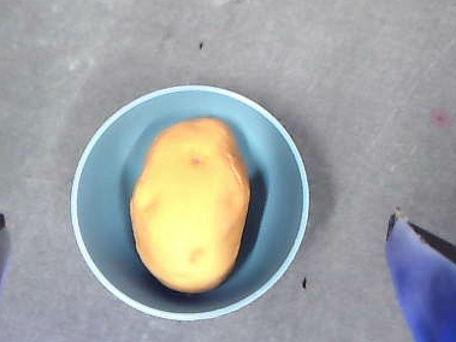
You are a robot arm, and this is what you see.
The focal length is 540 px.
Of the two upright gridlines in a rule-of-thirds overlay, which one, left or right, is more distant from the blue bowl seen at (99, 199)? -> Right
Which side edge of the frame is the blue bowl seen at (99, 199) closest to: right or left? -> Left
